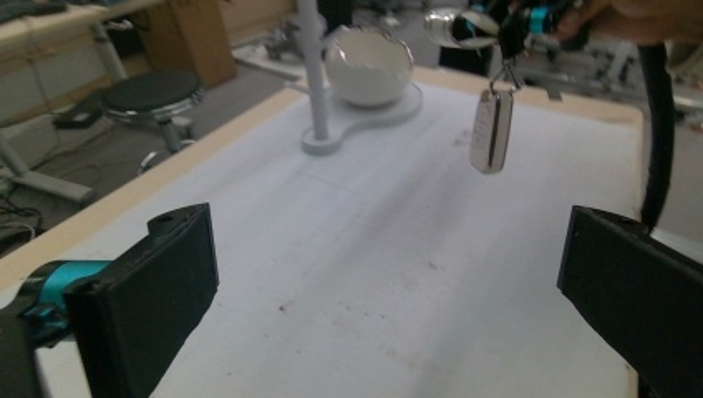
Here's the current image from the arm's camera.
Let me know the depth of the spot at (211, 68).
2118 mm
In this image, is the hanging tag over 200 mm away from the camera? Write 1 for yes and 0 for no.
1
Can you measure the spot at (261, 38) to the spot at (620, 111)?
2635 mm
